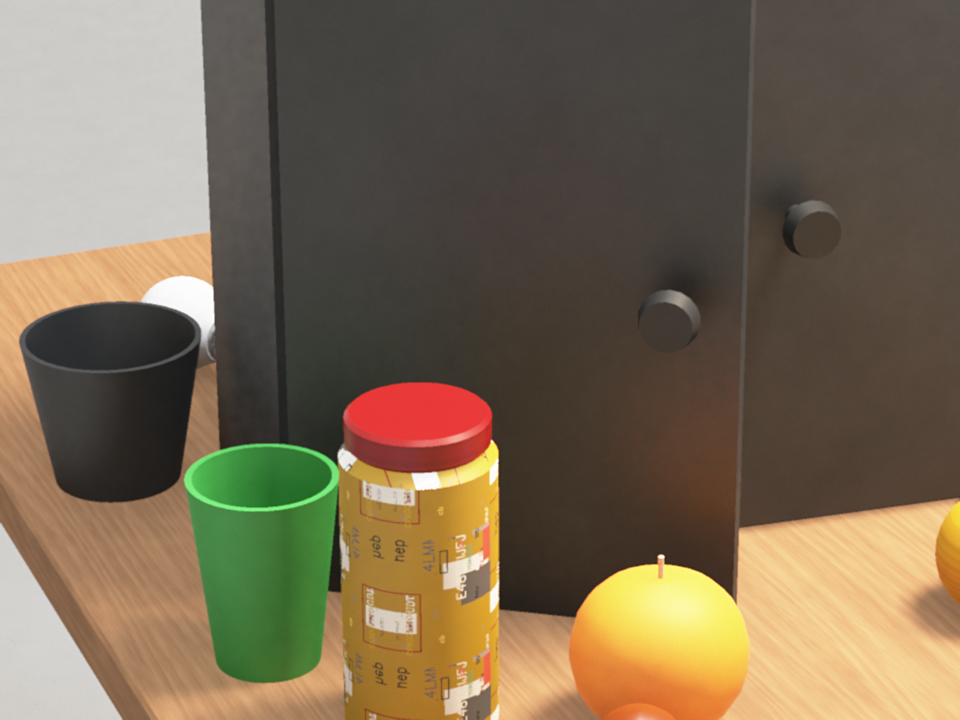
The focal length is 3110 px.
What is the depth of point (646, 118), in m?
1.343
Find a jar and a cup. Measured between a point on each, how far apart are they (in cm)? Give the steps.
Jar: pixel (419, 555), depth ≈ 129.3 cm
Cup: pixel (113, 410), depth ≈ 153.6 cm
Offset in the image plane ≈ 16.6 cm
Depth offset = 153.6 - 129.3 = 24.3 cm
Distance = √(offset in the image plane² + depth offset²) = √(16.6² + 24.3²) = 29.4 cm
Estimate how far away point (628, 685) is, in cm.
131.6
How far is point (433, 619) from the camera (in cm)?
130.6
